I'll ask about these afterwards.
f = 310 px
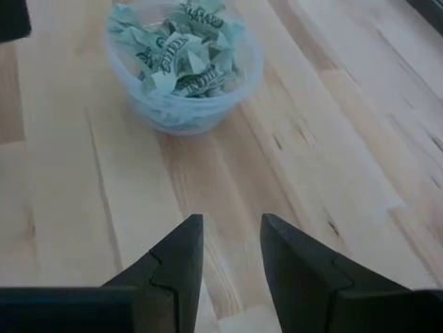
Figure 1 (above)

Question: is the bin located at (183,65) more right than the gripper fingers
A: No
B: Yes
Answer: A: No

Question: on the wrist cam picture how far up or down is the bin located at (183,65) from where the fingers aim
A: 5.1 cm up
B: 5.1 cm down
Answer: A: 5.1 cm up

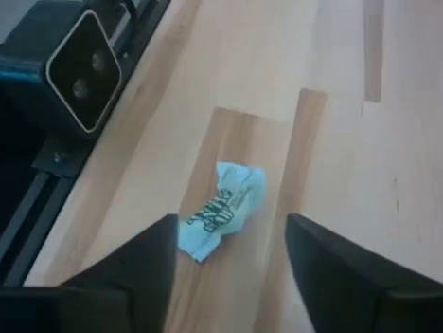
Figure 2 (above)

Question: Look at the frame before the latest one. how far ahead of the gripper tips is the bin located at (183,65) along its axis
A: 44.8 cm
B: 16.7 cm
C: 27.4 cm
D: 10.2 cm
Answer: D: 10.2 cm

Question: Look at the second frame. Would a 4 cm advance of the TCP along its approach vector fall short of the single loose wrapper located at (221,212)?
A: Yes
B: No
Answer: B: No

